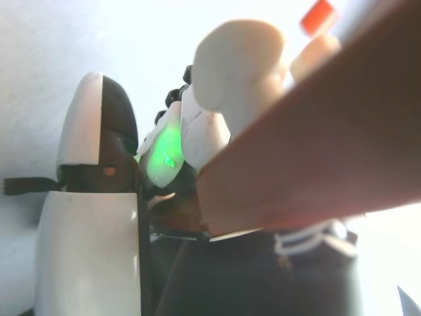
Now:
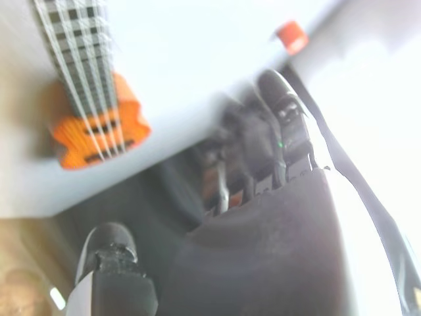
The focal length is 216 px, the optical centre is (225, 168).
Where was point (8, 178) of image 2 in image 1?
out of view
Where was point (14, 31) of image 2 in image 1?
out of view
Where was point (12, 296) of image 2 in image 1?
out of view
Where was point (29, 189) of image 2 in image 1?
out of view
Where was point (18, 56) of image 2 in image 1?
out of view
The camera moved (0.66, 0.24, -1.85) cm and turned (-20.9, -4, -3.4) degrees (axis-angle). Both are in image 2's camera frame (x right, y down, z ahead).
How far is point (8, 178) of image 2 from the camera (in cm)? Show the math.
Match in image 1: out of view, so can't triangulate
Depth by eye: about 25.8 cm
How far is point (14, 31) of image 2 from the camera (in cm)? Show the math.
Match in image 1: out of view, so can't triangulate
Depth by eye: about 11.9 cm
